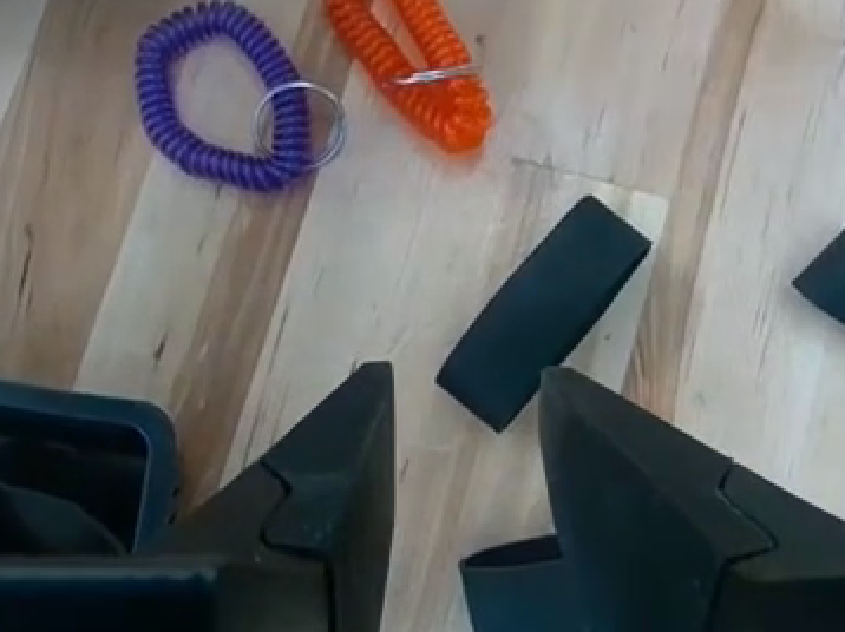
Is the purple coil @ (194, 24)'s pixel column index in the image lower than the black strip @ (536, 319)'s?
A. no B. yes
B.
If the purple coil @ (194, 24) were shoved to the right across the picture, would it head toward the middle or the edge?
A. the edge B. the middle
B.
